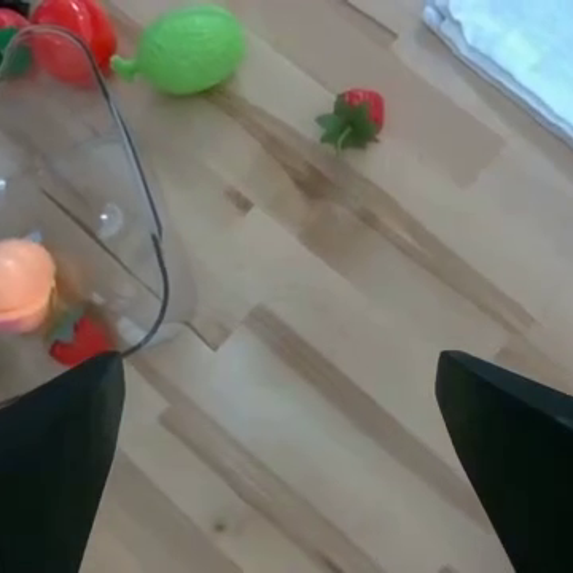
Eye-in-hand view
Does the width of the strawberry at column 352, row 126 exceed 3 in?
Nope.
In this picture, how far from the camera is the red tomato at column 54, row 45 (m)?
0.325 m.
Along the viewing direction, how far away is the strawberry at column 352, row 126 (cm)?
31.0 cm.
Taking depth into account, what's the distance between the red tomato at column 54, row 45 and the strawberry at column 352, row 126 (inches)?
7.6 in.
